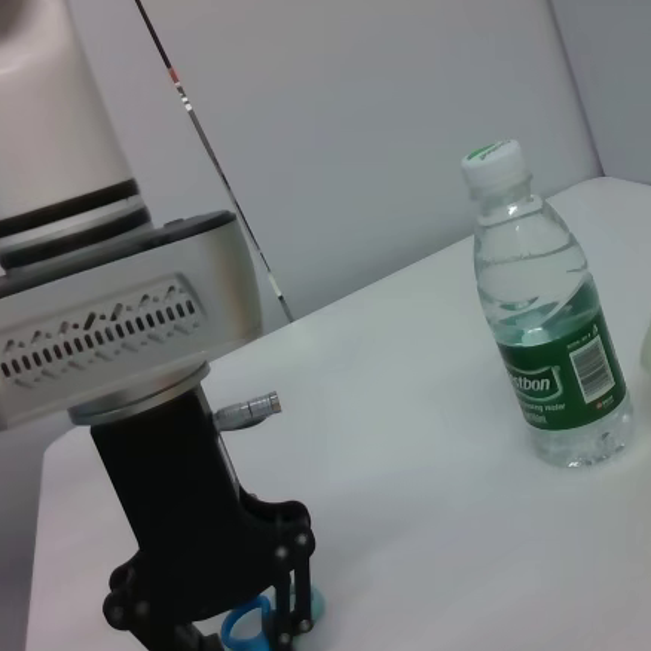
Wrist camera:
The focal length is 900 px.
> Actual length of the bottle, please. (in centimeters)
approximately 18.1 centimeters
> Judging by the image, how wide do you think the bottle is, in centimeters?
approximately 5.9 centimeters
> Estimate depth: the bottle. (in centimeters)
approximately 45.5 centimeters
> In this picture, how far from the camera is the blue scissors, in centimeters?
approximately 45.1 centimeters
